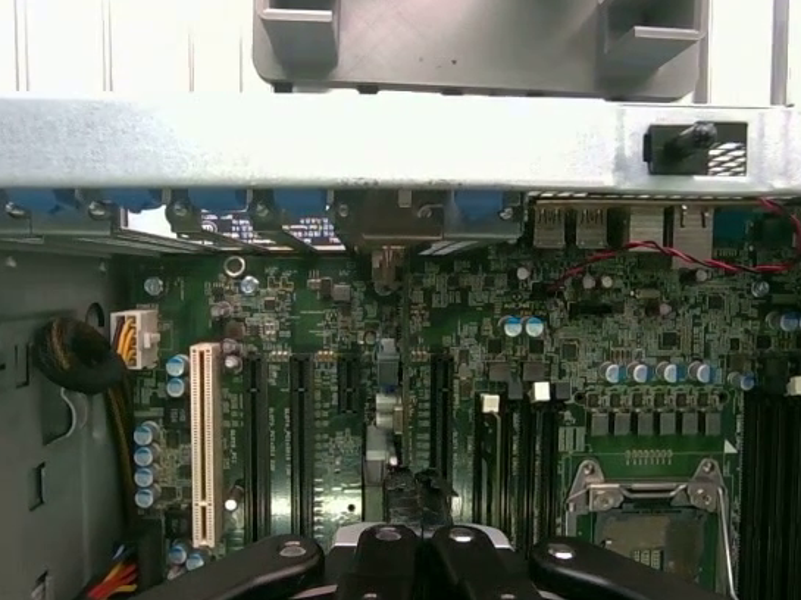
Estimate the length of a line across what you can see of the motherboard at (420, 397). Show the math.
True size: about 27.6 cm
Edges: (134, 394), (748, 401)
Size in the image = sqrt((748 - 134)^2 + (401 - 394)^2) = 614 px
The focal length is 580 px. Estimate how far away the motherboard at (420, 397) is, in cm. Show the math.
Depth = focal length * true size / size in the image = 580 * 27.6 / 614 = 26.1 cm
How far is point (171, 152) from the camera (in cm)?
10.2
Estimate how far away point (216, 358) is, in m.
0.25
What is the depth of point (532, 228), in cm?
24.6
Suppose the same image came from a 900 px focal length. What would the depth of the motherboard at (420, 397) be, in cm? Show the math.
Depth = focal length * true size / size in the image = 900 * 27.6 / 614 = 40.5 cm
